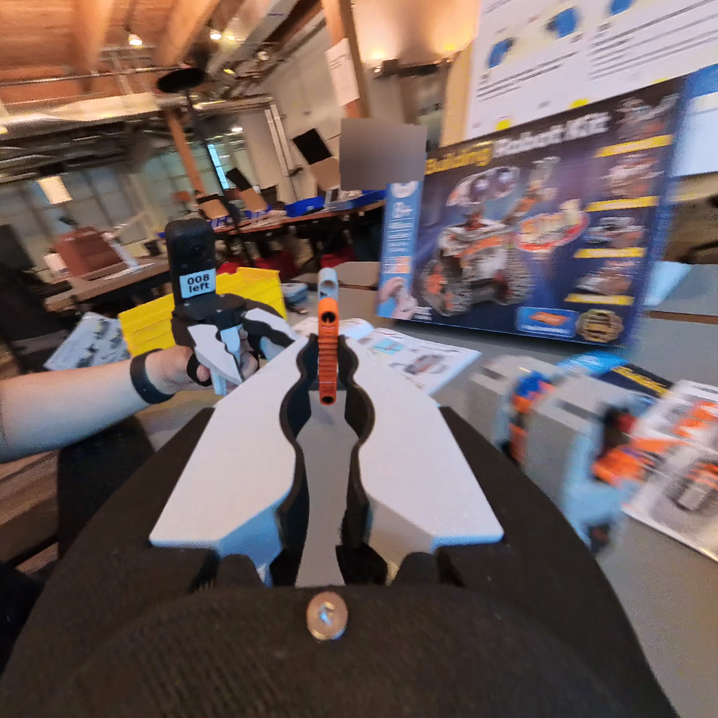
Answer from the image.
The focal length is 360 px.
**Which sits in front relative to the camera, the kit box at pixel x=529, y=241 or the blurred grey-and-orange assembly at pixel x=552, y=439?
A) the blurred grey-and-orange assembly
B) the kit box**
A) the blurred grey-and-orange assembly

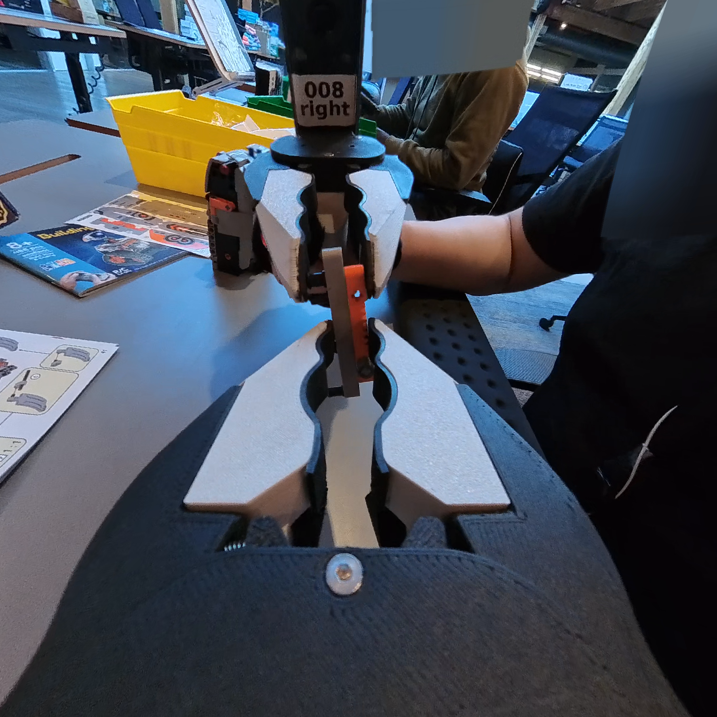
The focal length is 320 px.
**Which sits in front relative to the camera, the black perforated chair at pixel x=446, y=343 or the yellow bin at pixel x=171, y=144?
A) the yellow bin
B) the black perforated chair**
B) the black perforated chair

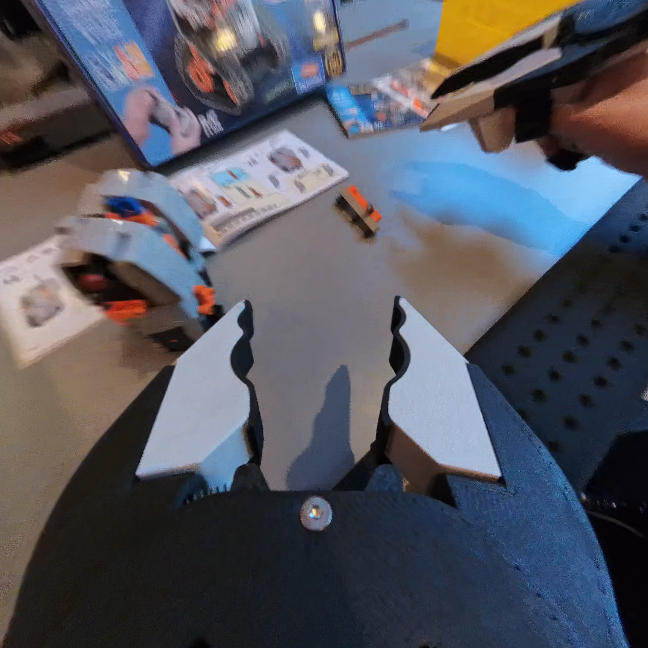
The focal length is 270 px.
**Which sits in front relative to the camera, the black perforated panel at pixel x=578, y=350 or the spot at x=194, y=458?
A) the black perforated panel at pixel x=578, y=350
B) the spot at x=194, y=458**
B) the spot at x=194, y=458

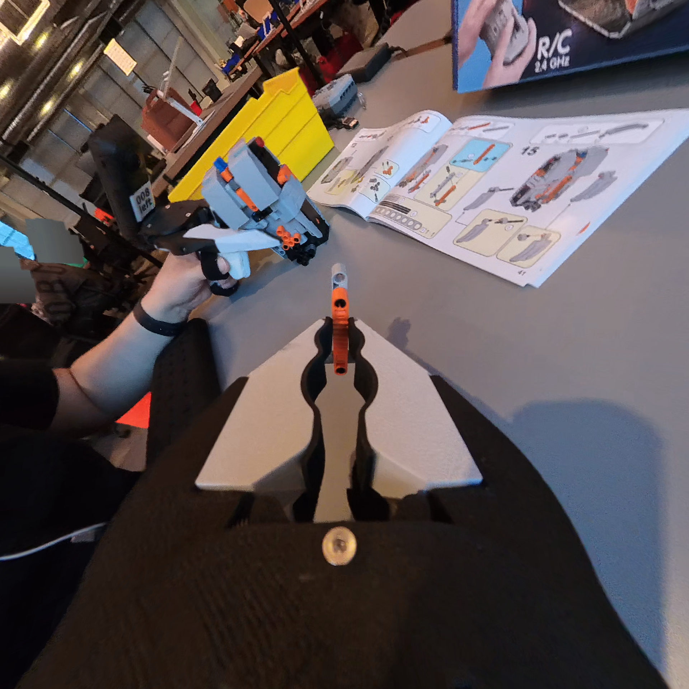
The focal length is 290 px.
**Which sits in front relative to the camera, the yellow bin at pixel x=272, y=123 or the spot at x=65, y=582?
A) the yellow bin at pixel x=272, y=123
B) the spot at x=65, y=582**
B) the spot at x=65, y=582

